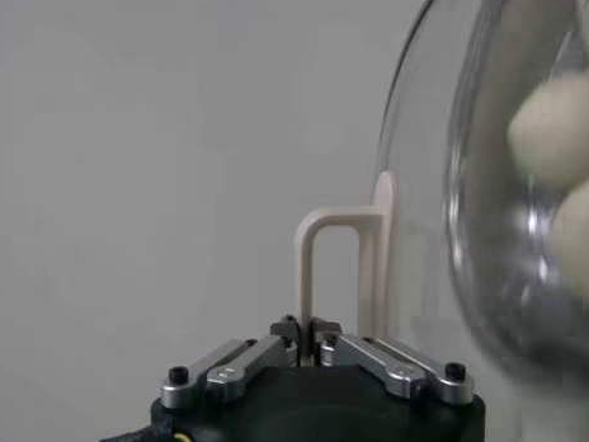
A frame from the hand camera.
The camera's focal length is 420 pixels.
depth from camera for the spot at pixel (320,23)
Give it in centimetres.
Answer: 54.3 cm, roughly.
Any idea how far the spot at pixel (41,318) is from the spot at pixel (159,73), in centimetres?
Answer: Close to 39.8 cm.
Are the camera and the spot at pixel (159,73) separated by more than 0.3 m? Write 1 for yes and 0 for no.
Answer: 1
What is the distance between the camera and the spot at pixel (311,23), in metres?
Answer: The spot at pixel (311,23) sits about 0.542 m away.
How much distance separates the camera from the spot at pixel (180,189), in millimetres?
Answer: Looks like 565 mm.
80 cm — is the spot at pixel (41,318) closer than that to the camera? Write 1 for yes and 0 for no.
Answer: 1
